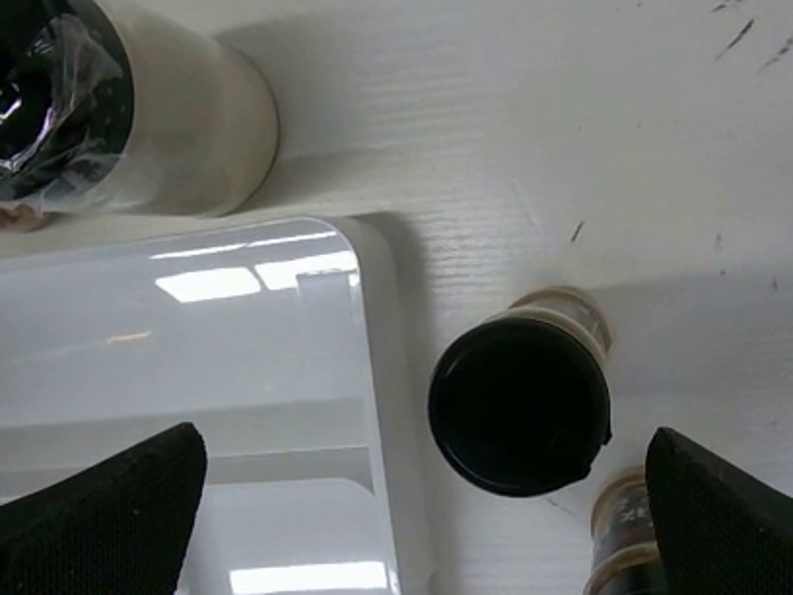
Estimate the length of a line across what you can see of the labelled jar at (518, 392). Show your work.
Real span ≈ 3.9 cm
Edges: (430, 392), (607, 392)
Apparent span = 607 - 430 = 177 px
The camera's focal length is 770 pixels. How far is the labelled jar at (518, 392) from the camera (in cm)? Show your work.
Depth = focal length × real span / apparent span = 770 × 3.9 / 177 = 17.0 cm
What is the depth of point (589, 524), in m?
0.276
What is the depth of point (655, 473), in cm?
13.9
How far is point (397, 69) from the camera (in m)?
0.268
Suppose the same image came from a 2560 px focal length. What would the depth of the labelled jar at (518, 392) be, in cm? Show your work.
Depth = focal length × real span / apparent span = 2560 × 3.9 / 177 = 56.4 cm
